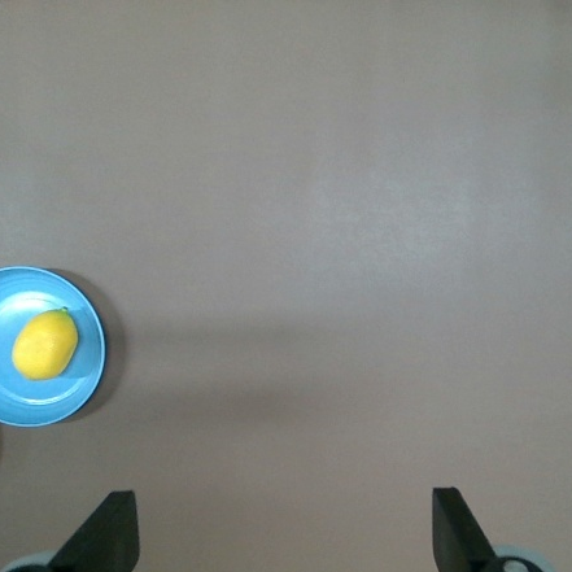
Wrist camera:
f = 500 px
After a quarter turn to the right, which edge would the lemon be closer to, the top or bottom?
=> top
After a pan to centre the lemon that stops halfway, on which side of centre does the lemon remain, left or right?
=> left
